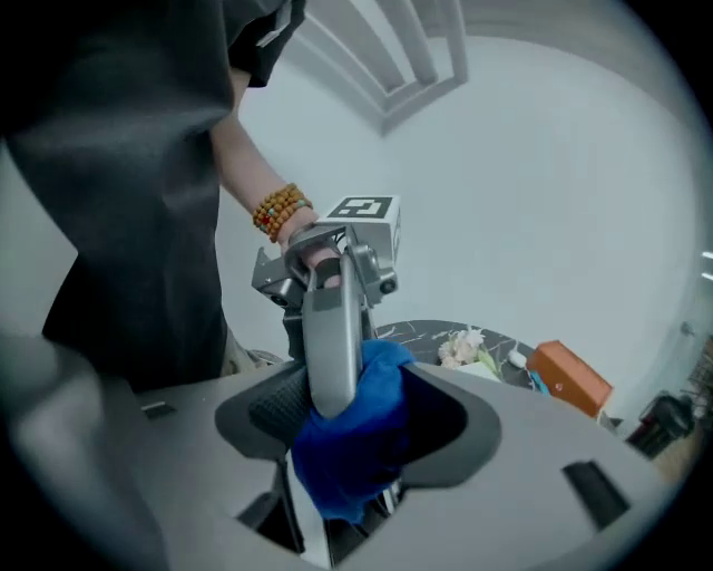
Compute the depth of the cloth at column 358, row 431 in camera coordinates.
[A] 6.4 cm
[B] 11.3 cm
A
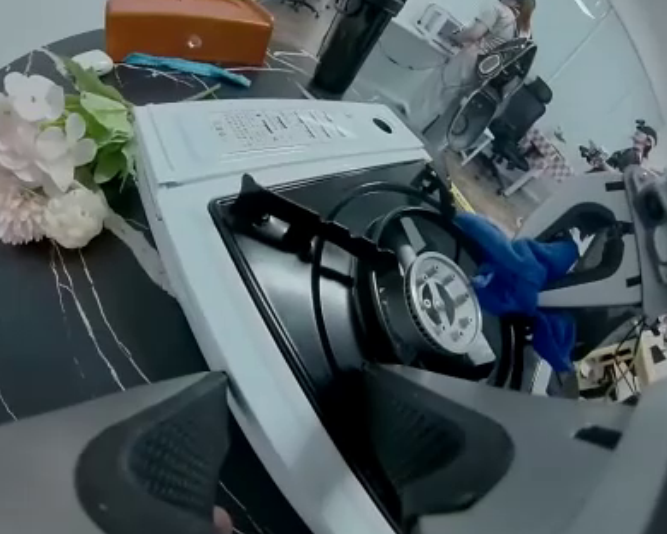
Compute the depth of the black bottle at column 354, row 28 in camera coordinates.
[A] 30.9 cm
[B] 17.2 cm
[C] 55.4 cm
A
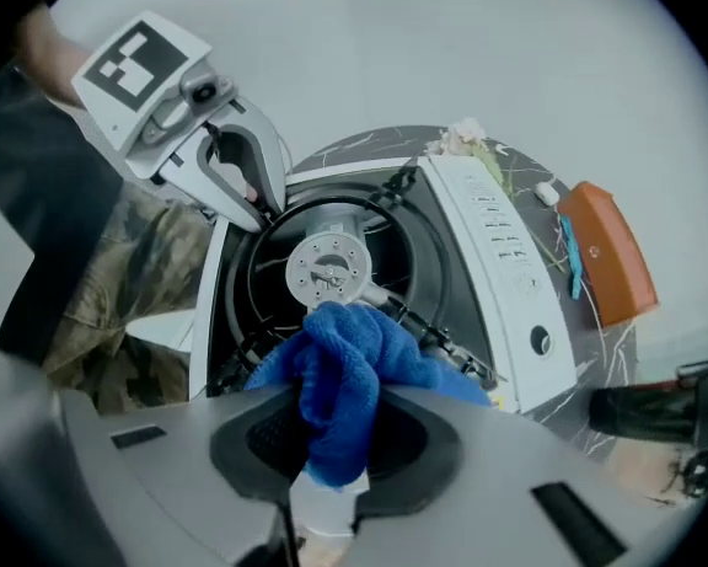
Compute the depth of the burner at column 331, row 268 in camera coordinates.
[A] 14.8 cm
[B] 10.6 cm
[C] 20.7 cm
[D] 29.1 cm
A
